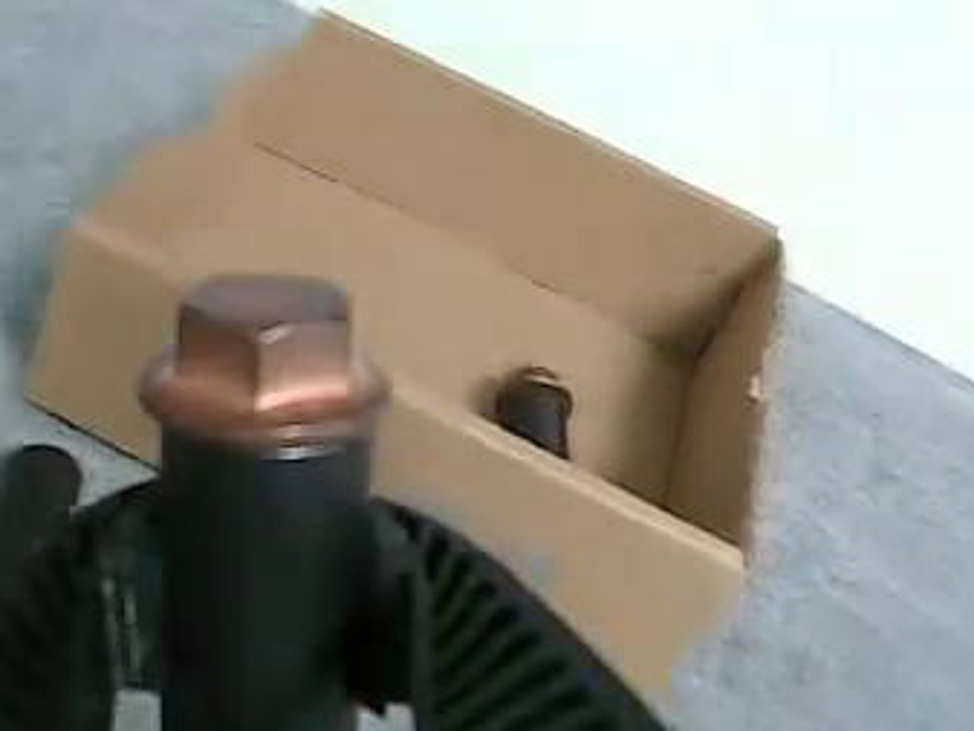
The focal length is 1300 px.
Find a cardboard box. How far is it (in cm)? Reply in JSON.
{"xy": [489, 238], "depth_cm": 39.3}
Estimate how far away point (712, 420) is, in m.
0.332
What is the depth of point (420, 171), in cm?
39.1
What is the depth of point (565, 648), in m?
0.099
